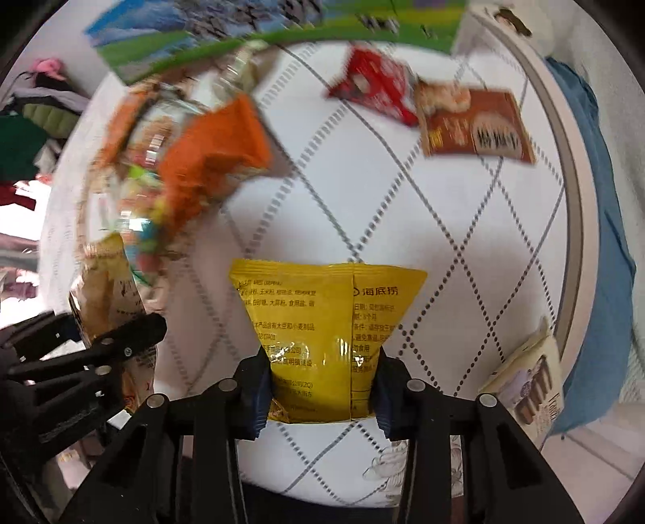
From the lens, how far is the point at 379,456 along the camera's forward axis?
128 mm

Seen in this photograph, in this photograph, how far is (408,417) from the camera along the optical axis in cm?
6.2

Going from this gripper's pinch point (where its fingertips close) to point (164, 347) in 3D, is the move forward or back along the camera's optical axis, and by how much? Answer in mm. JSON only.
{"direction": "forward", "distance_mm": 36}

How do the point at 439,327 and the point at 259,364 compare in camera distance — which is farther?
the point at 439,327

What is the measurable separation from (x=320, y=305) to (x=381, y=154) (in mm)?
104

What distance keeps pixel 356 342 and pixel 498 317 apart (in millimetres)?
111

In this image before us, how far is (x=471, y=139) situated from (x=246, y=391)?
18.5cm

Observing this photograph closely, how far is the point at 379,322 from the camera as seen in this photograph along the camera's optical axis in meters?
0.08

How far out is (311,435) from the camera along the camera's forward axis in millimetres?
137

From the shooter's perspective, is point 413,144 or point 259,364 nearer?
point 259,364

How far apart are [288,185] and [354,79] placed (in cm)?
9.5

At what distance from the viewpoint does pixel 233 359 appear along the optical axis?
15.6cm

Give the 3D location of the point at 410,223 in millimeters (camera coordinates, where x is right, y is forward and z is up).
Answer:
(51, 133, 28)

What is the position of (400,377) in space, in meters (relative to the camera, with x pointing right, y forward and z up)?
(0.028, 0.078, -0.036)

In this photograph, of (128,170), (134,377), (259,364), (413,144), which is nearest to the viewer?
(259,364)

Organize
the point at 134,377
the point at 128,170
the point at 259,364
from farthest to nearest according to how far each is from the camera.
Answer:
the point at 128,170
the point at 134,377
the point at 259,364

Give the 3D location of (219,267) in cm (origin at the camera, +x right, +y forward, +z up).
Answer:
(-6.7, 15.6, 0.4)

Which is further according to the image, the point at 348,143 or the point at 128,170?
the point at 128,170

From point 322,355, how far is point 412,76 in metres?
0.19

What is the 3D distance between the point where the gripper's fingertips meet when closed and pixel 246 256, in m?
0.07

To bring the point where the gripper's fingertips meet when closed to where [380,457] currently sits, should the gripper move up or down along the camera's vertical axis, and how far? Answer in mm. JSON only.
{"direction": "down", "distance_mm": 85}

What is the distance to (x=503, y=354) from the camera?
0.13 meters

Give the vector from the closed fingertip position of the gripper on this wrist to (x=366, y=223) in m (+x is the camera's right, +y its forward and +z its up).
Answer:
(0.024, 0.007, 0.064)

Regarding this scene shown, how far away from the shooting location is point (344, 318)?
3.21 inches

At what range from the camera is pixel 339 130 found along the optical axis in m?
0.14

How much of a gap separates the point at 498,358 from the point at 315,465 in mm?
143

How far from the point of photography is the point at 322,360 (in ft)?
0.26
